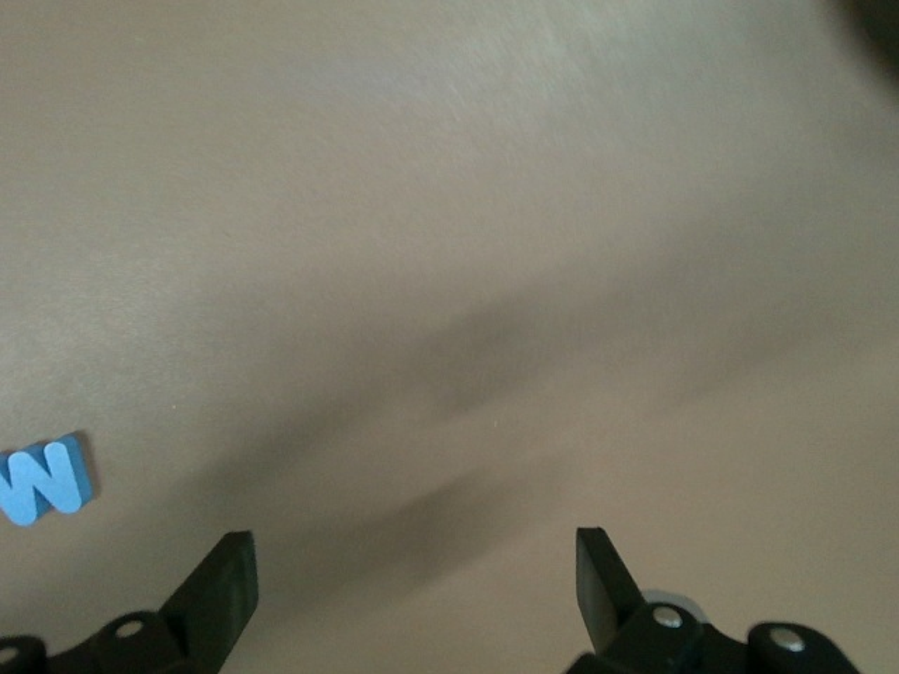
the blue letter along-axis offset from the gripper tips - 5.7 cm.
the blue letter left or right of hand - Left.
